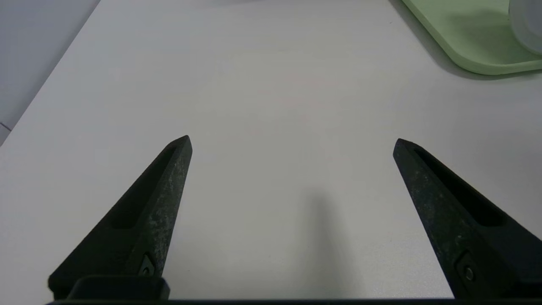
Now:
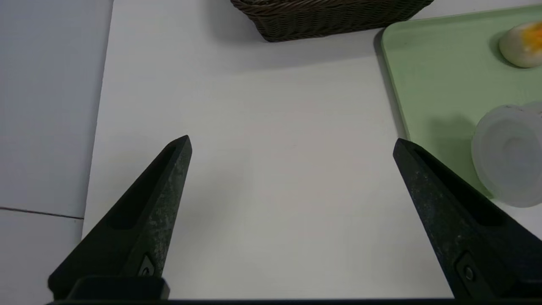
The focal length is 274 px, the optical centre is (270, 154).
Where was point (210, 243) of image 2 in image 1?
[163, 133]
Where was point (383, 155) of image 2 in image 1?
[402, 33]
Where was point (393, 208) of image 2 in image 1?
[427, 78]
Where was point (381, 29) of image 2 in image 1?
out of view
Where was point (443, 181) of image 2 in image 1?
on the gripper
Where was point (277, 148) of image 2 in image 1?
[264, 39]
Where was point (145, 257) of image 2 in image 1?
on the gripper
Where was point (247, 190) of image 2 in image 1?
[224, 77]
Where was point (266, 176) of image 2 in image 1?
[249, 62]
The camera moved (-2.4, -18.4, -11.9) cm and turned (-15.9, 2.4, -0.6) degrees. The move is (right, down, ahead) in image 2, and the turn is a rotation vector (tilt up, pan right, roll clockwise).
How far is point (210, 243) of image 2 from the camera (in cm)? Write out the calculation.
Same point in image 1: (163, 133)
Lens distortion: small
With the camera's turn undone = (163, 133) rotated by (15.9, -2.4, 0.6) degrees = (143, 50)
Shift in y = 50 - 243 = -193 px
Pixels from centre = 50 - 154 = -104 px
Depth = (focal length × move down - pixels from centre × move ahead) / shift = (274 × (-18.4) - (-104) × (-11.9)) / (-193) = (-5041.6 - 1237.6) / (-193) = -6279.2 / (-193) = 32.5 cm
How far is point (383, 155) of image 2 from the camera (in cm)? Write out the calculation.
Same point in image 1: (402, 33)
Lens distortion: small
With the camera's turn undone = (402, 33) rotated by (15.9, -2.4, 0.6) degrees = (413, -68)
Shift in y = -68 - 155 = -223 px
Pixels from centre = -68 - 154 = -222 px
Depth = (focal length × move down - pixels from centre × move ahead) / shift = (274 × (-18.4) - (-222) × (-11.9)) / (-223) = (-5041.6 - 2641.8) / (-223) = -7683.4 / (-223) = 34.5 cm
